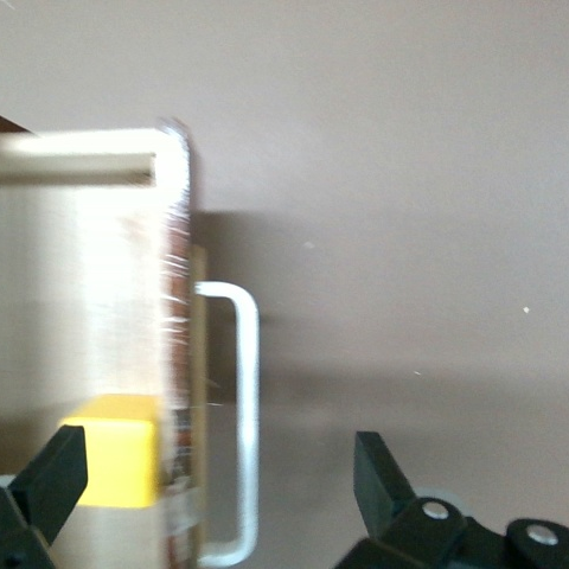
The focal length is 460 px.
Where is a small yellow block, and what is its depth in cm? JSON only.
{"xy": [119, 423], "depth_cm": 24.7}
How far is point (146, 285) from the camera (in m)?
0.288
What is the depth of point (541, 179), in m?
0.371
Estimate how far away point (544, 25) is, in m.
0.366
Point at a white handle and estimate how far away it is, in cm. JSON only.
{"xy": [237, 551], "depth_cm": 27.0}
